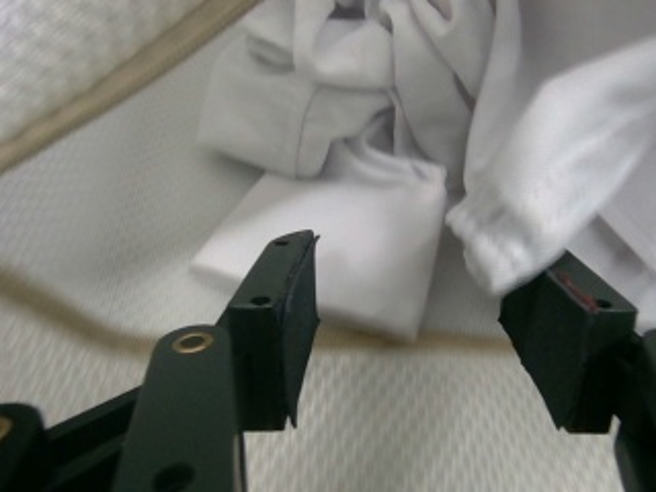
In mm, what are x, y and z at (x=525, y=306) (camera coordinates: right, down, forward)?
(40, 12, 86)

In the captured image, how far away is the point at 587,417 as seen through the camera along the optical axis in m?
0.069

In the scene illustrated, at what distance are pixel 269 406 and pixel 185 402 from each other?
0.021m

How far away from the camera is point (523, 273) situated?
0.081m

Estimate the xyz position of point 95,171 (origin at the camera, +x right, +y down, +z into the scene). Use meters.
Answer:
(-0.087, -0.028, 0.175)

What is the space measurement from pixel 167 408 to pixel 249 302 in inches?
0.86

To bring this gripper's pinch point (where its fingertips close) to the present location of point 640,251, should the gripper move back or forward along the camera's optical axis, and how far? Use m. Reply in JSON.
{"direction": "forward", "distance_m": 0.053}

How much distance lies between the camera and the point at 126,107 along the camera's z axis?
0.200 meters

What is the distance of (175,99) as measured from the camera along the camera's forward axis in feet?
0.676

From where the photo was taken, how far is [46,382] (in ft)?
0.420

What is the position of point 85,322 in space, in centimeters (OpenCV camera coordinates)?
(-7.2, 2.3, 13.9)

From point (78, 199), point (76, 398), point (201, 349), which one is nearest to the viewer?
point (201, 349)

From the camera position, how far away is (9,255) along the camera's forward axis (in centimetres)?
15.2

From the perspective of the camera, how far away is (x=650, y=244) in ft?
0.543

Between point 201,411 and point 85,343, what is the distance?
9.6 cm

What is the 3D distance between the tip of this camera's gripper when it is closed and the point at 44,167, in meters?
0.145

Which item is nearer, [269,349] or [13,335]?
[269,349]

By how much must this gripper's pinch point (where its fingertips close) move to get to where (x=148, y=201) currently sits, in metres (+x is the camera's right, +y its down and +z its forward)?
(-0.085, -0.024, 0.056)

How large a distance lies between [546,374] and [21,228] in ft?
0.543

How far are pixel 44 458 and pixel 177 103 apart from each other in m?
0.174

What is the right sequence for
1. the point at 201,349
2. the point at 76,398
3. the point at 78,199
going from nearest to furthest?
1. the point at 201,349
2. the point at 76,398
3. the point at 78,199

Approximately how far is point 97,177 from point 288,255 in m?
0.117

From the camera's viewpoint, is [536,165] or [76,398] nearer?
[536,165]

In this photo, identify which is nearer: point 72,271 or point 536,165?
point 536,165

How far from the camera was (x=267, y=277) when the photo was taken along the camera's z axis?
0.267ft

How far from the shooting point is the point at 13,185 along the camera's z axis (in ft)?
0.556

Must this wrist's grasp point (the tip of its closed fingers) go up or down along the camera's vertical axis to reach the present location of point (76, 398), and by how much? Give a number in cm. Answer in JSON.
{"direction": "down", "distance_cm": 3.1}
